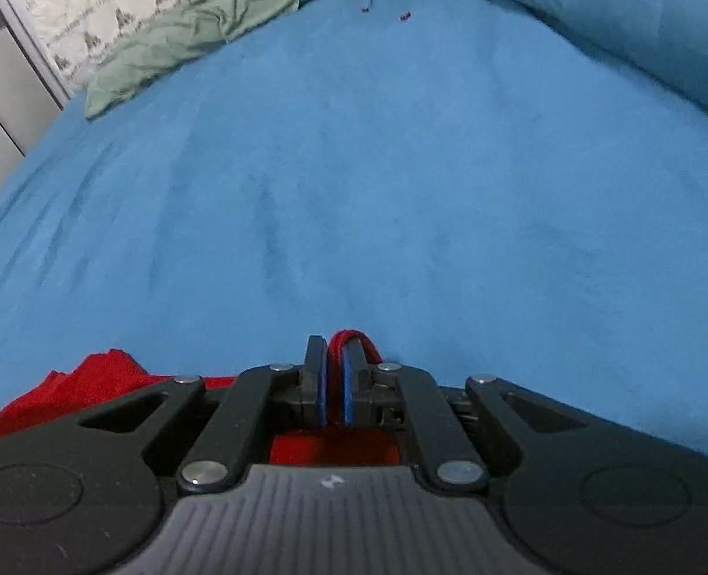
[request] Please give distance of the rolled blue duvet at pixel (645,3) from the spot at (231,176).
A) 207 millimetres
B) 368 millimetres
[reply] B
[request] Which of the spot at (478,123) and the rolled blue duvet at pixel (645,3) is the camera farther from?
A) the rolled blue duvet at pixel (645,3)
B) the spot at (478,123)
[reply] B
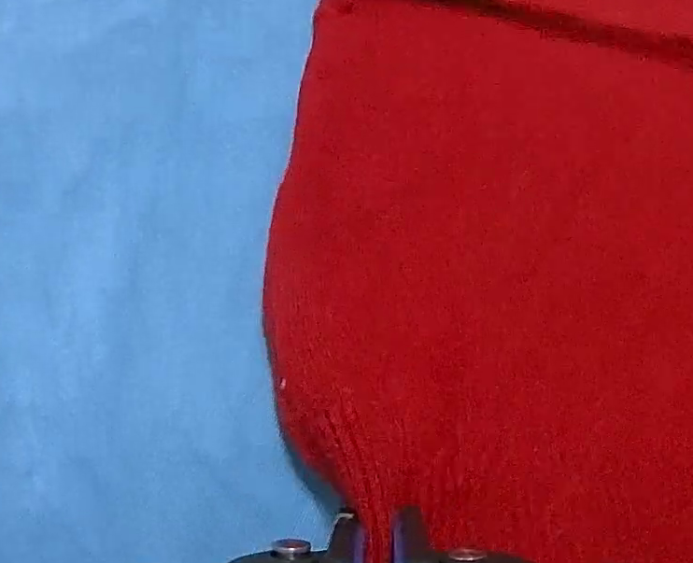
[request] Please give distance of the spot at (68,343) from the spot at (437,7).
A) 627 millimetres
B) 293 millimetres
C) 1342 millimetres
D) 2873 millimetres
[reply] B
[request] Which of the spot at (299,260) and the spot at (188,488) is the camera farther from?
A) the spot at (188,488)
B) the spot at (299,260)
[reply] B
